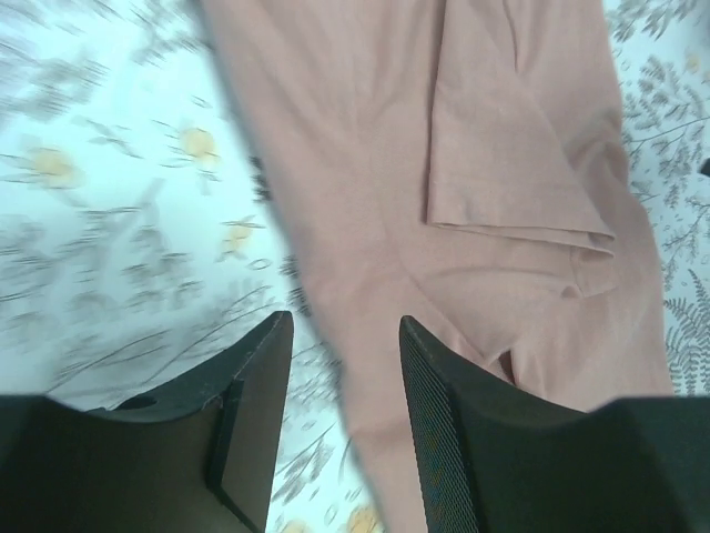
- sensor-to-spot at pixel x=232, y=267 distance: 0.20 m
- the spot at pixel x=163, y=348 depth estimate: 0.19 m
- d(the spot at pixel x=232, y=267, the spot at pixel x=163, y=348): 0.05 m
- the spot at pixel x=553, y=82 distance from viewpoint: 0.26 m
